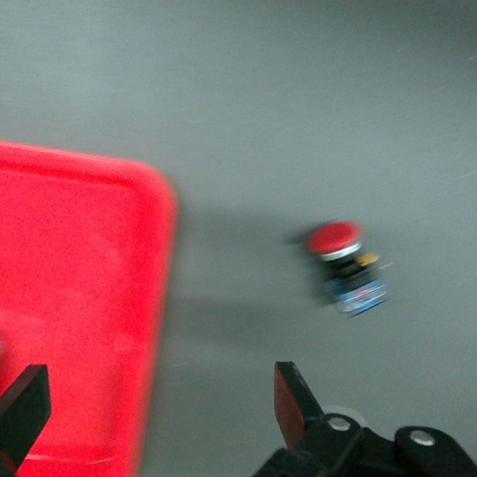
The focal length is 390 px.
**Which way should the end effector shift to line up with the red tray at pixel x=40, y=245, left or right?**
Left

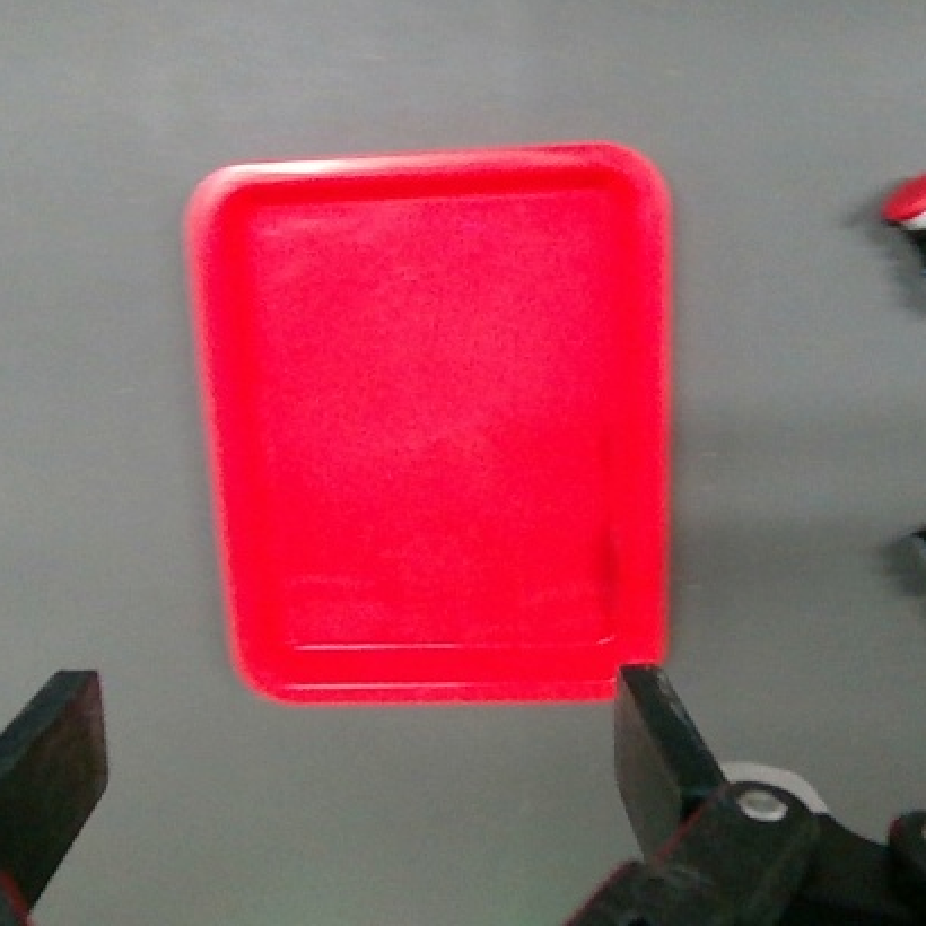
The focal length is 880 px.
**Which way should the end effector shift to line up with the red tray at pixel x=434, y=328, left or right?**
Right

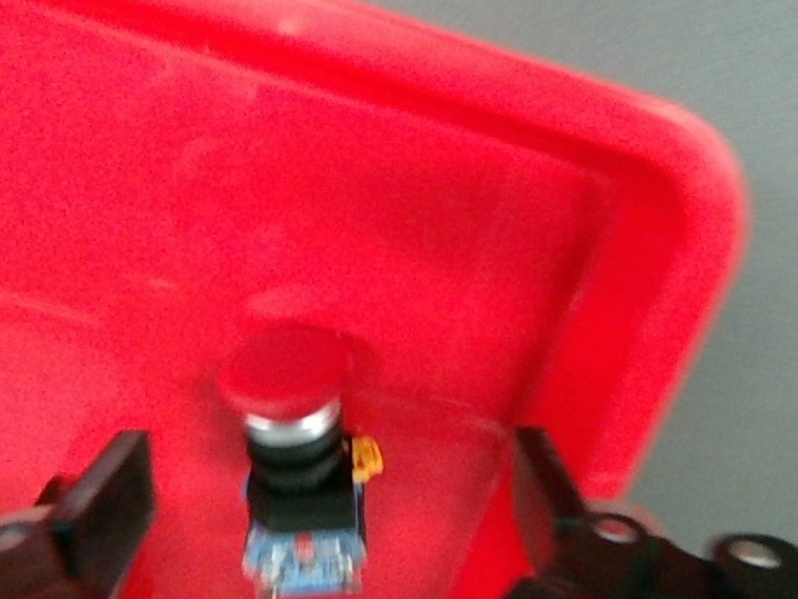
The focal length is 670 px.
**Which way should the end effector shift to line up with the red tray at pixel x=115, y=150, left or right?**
Left

